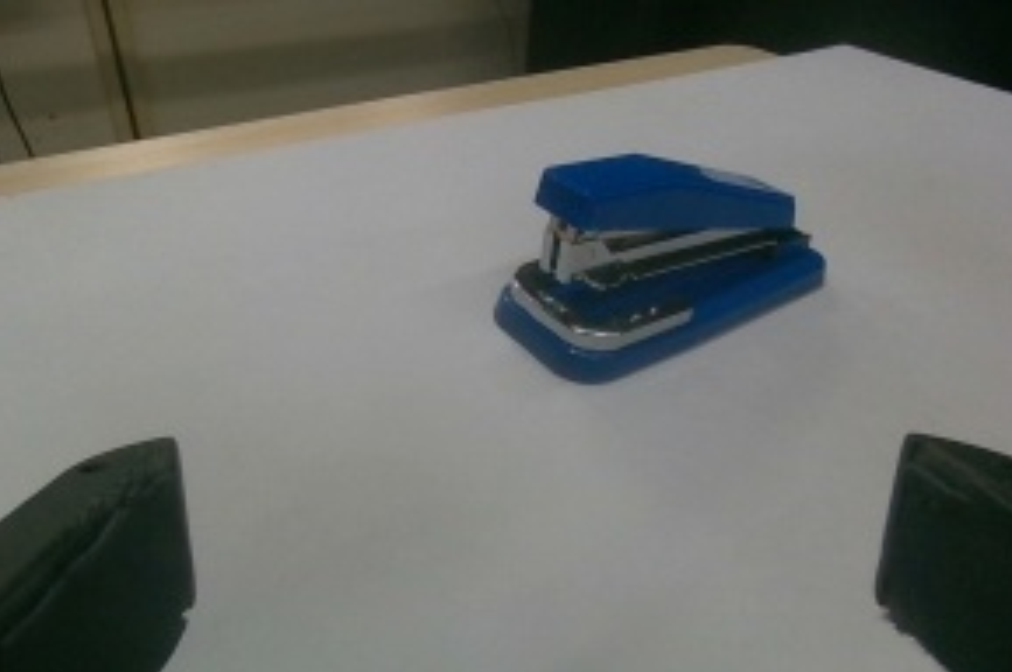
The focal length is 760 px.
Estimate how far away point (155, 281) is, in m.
0.29
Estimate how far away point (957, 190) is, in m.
0.38
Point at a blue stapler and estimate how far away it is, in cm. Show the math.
Pixel: (681, 253)
Endpoints: (493, 311), (780, 189)
Span in pixels = sqrt((780 - 493)^2 + (311 - 189)^2) = 312 px
True span: about 11.5 cm
Distance from the camera = focal length * true span / span in pixels = 760 * 11.5 / 312 = 28.0 cm
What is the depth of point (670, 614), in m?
0.18
